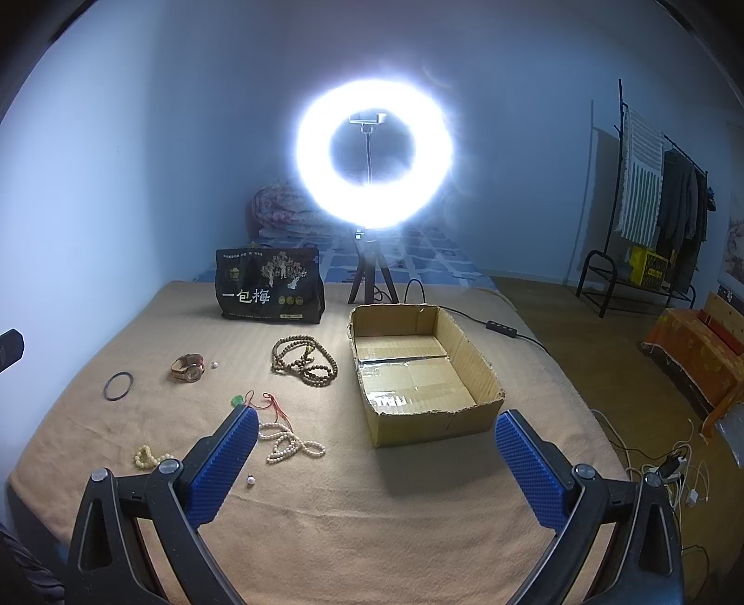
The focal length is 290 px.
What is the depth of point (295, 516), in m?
0.239
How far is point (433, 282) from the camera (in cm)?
84.2
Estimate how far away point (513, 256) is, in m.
1.878
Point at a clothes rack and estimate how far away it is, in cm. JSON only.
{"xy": [608, 295], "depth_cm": 136.9}
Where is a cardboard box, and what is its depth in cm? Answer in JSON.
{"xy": [427, 385], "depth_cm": 42.4}
